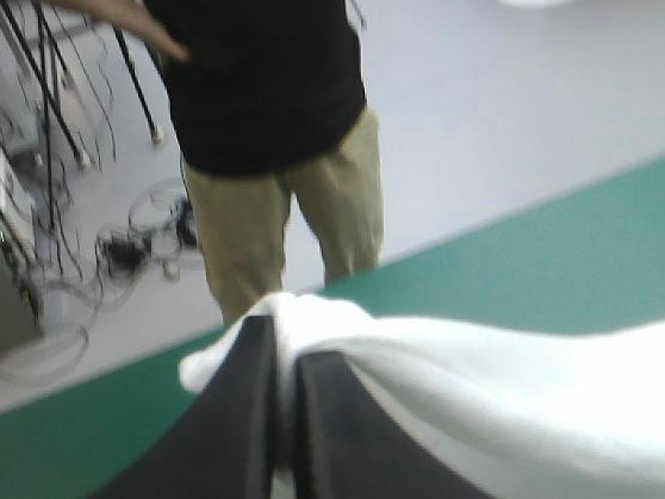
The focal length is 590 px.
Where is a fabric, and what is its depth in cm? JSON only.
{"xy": [241, 212], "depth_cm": 102.3}
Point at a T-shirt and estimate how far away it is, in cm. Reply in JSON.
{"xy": [267, 97], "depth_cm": 87.7}
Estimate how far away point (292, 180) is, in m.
1.044
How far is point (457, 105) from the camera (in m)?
2.402
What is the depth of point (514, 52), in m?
2.605
